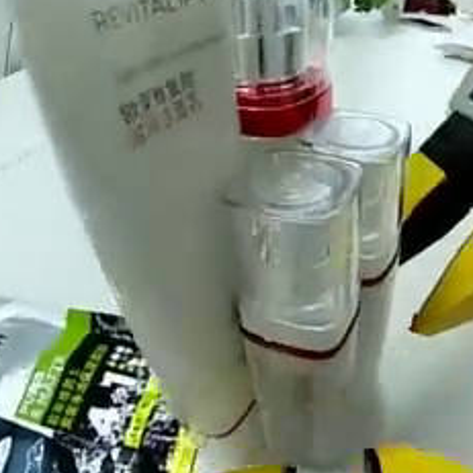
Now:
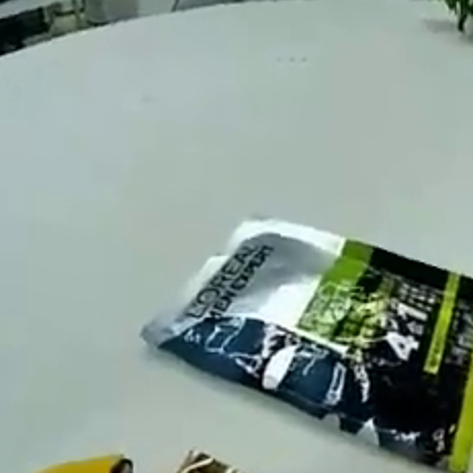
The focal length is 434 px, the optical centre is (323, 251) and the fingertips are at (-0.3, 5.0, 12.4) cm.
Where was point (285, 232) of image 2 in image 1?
[23, 313]
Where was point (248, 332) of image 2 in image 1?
out of view
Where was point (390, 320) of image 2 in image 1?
[94, 393]
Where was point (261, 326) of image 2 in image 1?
out of view
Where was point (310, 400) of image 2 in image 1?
out of view
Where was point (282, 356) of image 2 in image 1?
[2, 448]
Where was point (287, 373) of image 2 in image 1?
[6, 465]
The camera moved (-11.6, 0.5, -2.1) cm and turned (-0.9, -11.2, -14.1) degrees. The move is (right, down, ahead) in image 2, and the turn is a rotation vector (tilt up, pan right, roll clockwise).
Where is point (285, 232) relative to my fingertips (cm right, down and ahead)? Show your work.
Match in image 1: (23, 313)
Lens distortion: too large to triangulate
Depth ≈ 26.3 cm
Right of the camera = (x - centre x) × depth / focal length = (285 - 323) × 26.3 / 434 = -2.3 cm
Down from the camera = (y - centre y) × depth / focal length = (232 - 251) × 26.3 / 434 = -1.2 cm
Offset = (right, down, depth) - fingertips = (-2.3, -1.2, 26.3) - (-0.3, 5.0, 12.4) = (-2.0, -6.2, 13.9) cm
Between the fingers? no
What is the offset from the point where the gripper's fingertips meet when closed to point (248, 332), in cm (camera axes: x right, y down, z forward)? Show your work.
Match in image 1: out of view, so can't triangulate
Depth ≈ 20.1 cm
Right of the camera = (x - centre x) × depth / focal length = (248 - 323) × 20.1 / 434 = -3.5 cm
Down from the camera = (y - centre y) × depth / focal length = (332 - 251) × 20.1 / 434 = 3.8 cm
Offset = (right, down, depth) - fingertips = (-3.5, 3.8, 20.1) - (-0.3, 5.0, 12.4) = (-3.2, -1.2, 7.7) cm
Between the fingers? no
